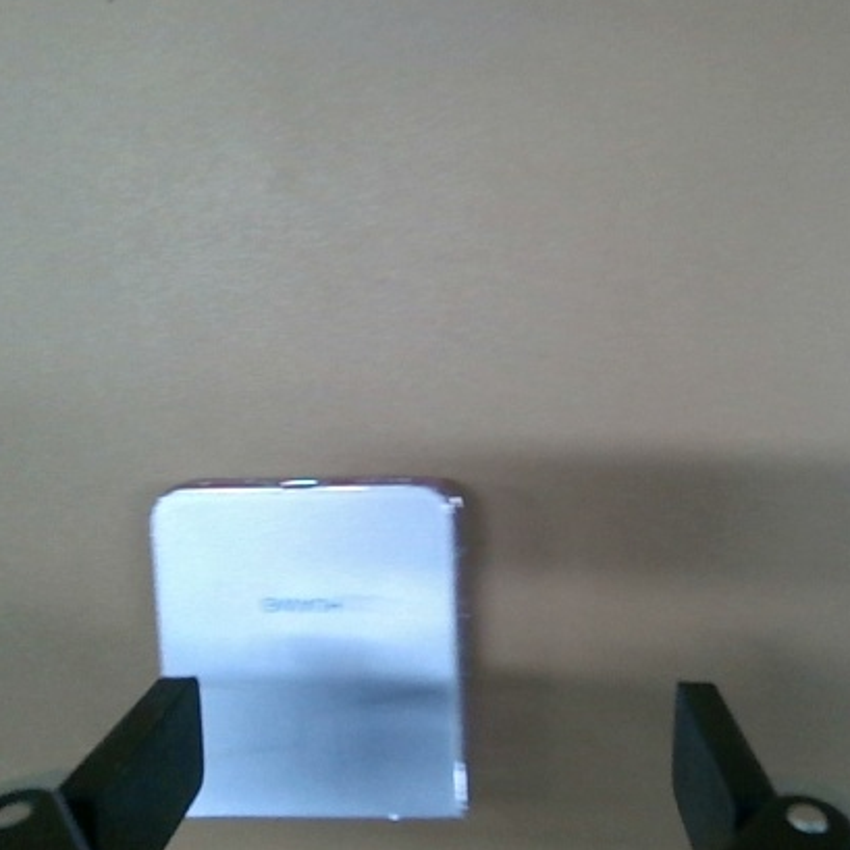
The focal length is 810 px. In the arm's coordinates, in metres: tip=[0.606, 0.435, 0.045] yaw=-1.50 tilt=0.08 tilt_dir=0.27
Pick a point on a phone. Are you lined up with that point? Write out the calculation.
Phone: pixel (308, 591)
Spot straight below the gripper: (457, 643)
Error right in the picture ≈ -0.036 m
Error up in the picture ≈ 0.014 m
Picture right, in the arm's axes = (cos(yaw), sin(yaw)) = (cos(-1.50), sin(-1.50)) = (0.071, -0.997)
Picture up, in the arm's axes = (-sin(yaw), cos(yaw)) = (0.997, 0.071)
Move = error right × picture right + error up × picture up = -0.036 × (0.071, -0.997) + 0.014 × (0.997, 0.071) = (0.011, 0.037) m
New position = tip + move = (0.606, 0.435) + (0.011, 0.037) = (0.617, 0.472) m
Distance to move = √(0.011² + 0.037²) = 0.039 m
Lined up (within 0.02 m)? 0.039 ≥ 0.02, so no
